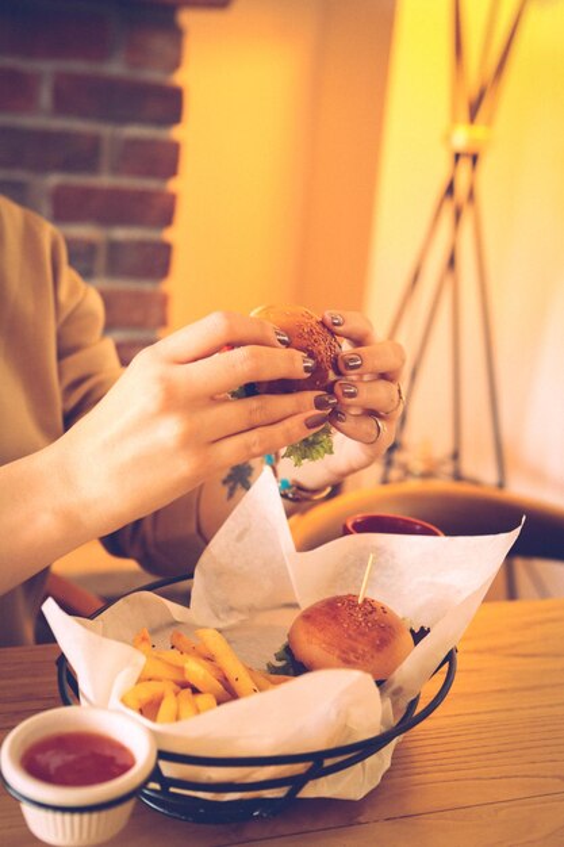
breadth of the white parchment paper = 27.5 cm
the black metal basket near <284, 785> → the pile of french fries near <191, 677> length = 8.5 cm
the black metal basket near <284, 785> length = 21.0 cm
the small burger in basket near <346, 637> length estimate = 8.4 cm
